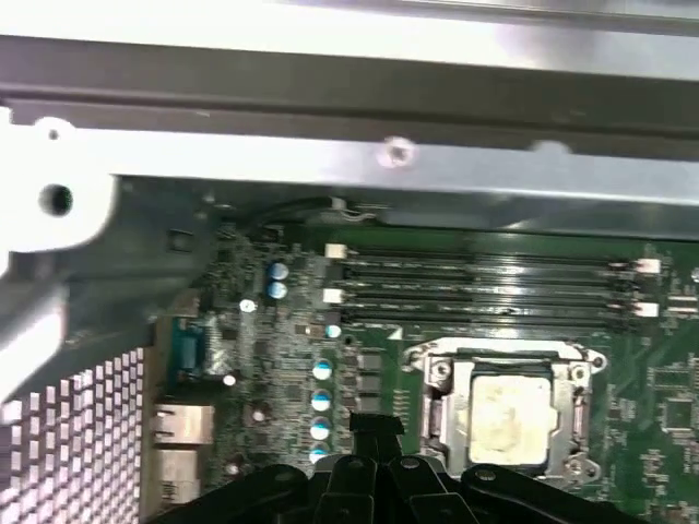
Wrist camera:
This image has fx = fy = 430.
**Question:** Is the metal-framed socket at (x=437, y=377) more than 300 millimeters from where the picture was taken? True or false?
**Answer:** false

**Question:** what depth is the green motherboard at (x=284, y=360) at
A rough figure will do.
**Answer:** 215 millimeters

**Question:** How much is the distance from the metal-framed socket at (x=437, y=377) to the green motherboard at (x=284, y=360)? A rough figure will do.
**Answer:** 76 millimeters

**Question:** What's the distance from my viewpoint to pixel (x=611, y=345)? A rough figure will do.
**Answer:** 221 millimeters

**Question:** How far from the camera would you say pixel (x=206, y=258) is? A rough figure will do.
**Answer:** 162 millimeters

**Question:** Which is farther away in this picture, pixel (x=581, y=505) or pixel (x=272, y=150)?
**Answer:** pixel (x=581, y=505)

**Question:** Tell me the distance between the camera and pixel (x=54, y=405). A rough figure will do.
**Answer:** 121 millimeters

